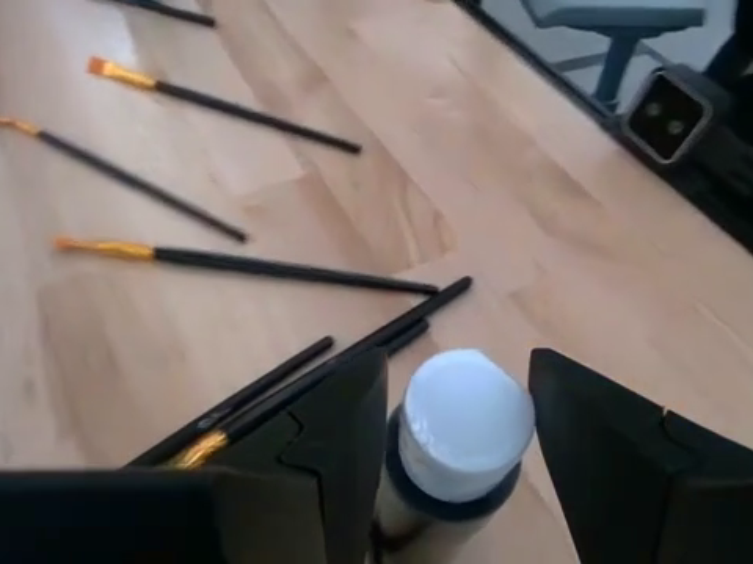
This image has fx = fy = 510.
jaw alignment to the white-capped dark paint bottle located at x=457, y=426	left 0.2 cm; down 0.5 cm
